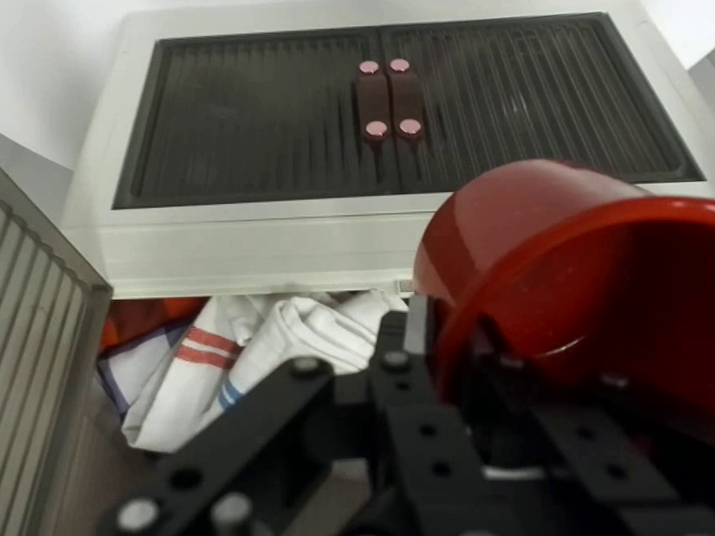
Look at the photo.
Depth-wise, which is further back, the cup seen at (530, 213) or the spot at pixel (591, 296)?
Answer: the spot at pixel (591, 296)
Compute the norm of the vector from the spot at pixel (591, 296) to the spot at pixel (628, 342).
Answer: about 0.8 inches
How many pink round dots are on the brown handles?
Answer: There are four pink round dots on the handles.
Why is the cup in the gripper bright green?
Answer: The cup isn't green; it's red.
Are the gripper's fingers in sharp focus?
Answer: No, they look blurry.
What is the depth value of the spot at pixel (628, 342)?
Answer: about 8.0 inches
